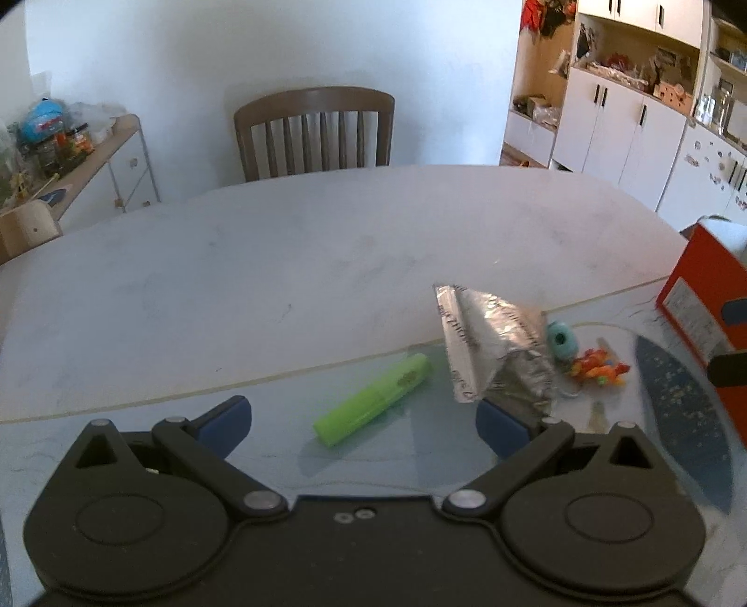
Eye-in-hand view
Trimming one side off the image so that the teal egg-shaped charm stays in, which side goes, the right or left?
Left.
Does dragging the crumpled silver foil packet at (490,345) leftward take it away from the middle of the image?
No.
